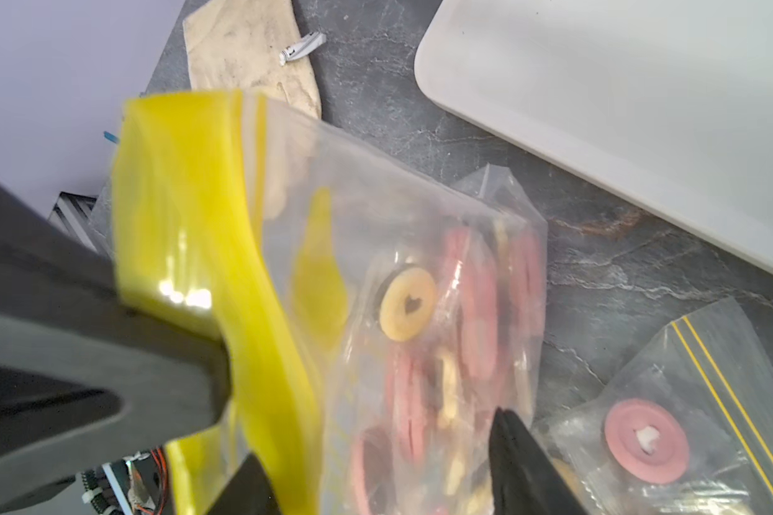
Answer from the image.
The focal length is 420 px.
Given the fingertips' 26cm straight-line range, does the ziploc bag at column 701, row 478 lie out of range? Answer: no
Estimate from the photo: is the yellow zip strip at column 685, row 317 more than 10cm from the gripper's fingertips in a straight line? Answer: yes
